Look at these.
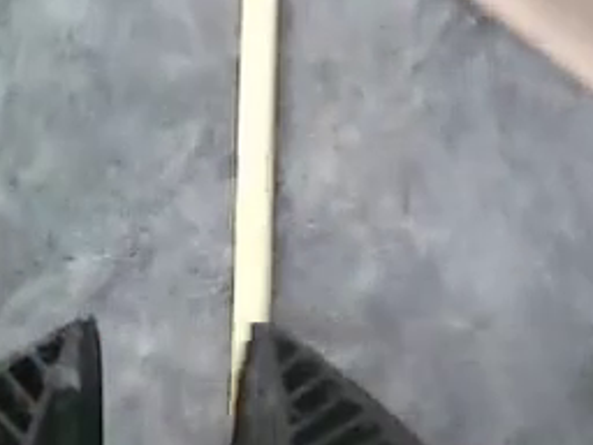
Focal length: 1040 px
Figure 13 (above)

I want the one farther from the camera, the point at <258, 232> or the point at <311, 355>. point at <258, 232>
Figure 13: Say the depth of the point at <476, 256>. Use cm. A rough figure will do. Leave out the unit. 18
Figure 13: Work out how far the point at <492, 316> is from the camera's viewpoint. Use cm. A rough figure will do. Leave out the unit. 17
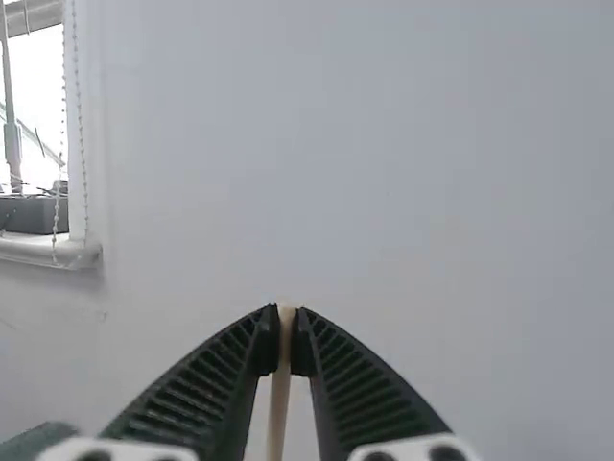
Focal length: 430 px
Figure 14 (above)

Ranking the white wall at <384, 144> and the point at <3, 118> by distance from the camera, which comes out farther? point at <3, 118>
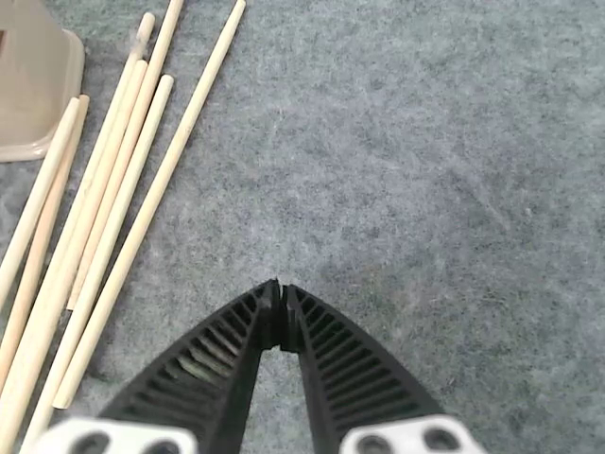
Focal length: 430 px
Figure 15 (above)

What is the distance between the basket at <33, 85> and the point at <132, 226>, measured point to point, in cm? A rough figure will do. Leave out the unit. 7
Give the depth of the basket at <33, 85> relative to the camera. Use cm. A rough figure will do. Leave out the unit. 18
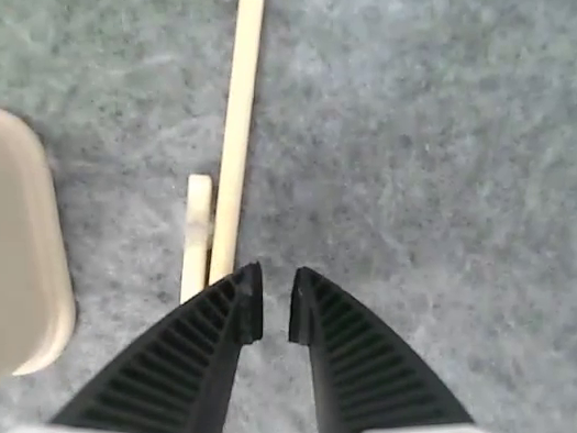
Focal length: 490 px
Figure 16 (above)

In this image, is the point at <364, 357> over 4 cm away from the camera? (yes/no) Yes.
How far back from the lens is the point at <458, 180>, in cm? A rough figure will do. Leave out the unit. 12
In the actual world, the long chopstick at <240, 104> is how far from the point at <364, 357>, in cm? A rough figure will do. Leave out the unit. 7
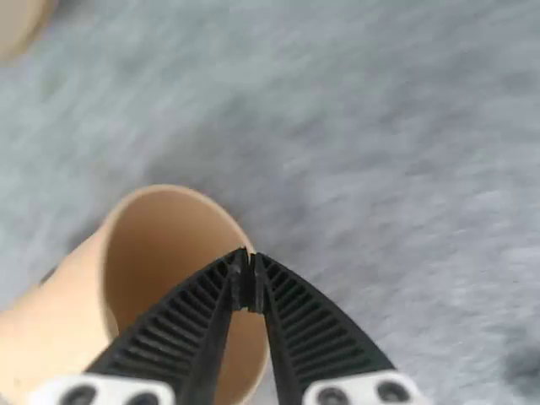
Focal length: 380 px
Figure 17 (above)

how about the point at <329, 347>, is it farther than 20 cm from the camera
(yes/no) No.
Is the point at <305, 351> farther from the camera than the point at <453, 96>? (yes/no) No.
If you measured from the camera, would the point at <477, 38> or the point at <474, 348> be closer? point at <477, 38>
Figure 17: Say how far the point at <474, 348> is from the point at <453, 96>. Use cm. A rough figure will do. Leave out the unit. 13
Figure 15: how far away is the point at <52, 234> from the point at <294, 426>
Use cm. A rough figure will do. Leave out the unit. 13
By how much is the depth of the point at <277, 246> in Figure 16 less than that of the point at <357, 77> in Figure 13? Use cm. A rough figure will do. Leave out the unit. 5
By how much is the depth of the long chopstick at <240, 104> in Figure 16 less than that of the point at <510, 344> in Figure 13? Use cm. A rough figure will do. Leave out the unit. 5
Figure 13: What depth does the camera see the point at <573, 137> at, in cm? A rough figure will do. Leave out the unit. 18
